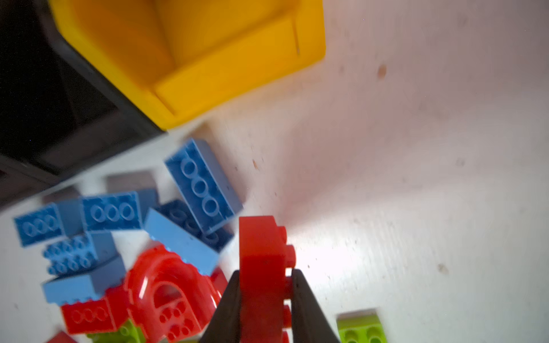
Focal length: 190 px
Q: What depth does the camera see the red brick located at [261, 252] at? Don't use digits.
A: Eight centimetres.
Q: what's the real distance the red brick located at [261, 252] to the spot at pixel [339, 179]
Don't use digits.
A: Nine centimetres.
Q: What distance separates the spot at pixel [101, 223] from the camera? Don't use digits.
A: Eighteen centimetres.
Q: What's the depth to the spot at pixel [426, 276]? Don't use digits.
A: Fourteen centimetres.
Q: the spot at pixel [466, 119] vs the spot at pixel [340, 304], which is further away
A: The spot at pixel [340, 304].
